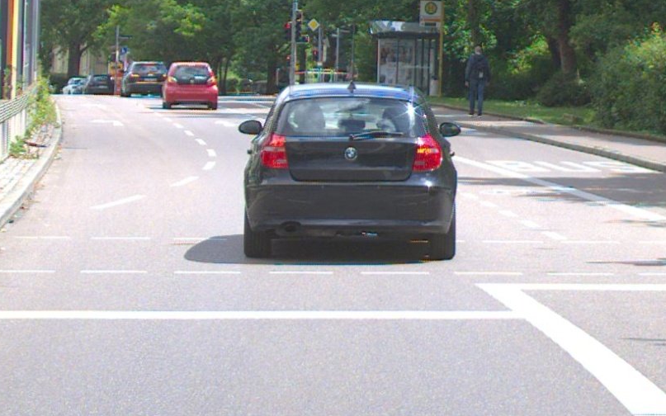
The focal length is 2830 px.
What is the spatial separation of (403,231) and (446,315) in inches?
155

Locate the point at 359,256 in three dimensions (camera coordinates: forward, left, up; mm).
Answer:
(23390, -218, -394)

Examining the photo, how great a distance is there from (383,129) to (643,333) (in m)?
5.86

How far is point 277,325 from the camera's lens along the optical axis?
16891mm

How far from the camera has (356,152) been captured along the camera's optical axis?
21.7 metres

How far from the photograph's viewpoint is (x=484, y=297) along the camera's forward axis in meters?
19.1

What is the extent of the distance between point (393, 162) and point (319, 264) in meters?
1.24

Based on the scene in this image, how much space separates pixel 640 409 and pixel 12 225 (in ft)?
44.1

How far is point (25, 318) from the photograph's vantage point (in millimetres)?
17276

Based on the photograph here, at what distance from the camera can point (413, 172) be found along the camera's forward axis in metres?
21.5

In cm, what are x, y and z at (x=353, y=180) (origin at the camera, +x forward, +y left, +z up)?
(2156, -16, 21)

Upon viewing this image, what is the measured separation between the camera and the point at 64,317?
17.3m

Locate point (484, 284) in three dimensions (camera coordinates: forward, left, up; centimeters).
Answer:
(2041, -109, -55)

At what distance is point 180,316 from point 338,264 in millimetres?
4940

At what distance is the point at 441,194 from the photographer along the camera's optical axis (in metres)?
21.5

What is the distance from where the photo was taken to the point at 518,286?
65.3 ft

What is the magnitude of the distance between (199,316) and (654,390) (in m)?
4.60

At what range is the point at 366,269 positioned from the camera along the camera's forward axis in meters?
21.7
